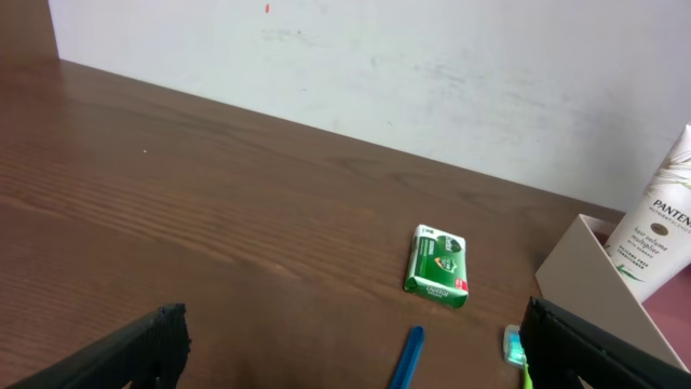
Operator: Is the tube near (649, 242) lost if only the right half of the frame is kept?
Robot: no
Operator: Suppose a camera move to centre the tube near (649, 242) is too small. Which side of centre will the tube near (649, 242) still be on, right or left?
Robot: right
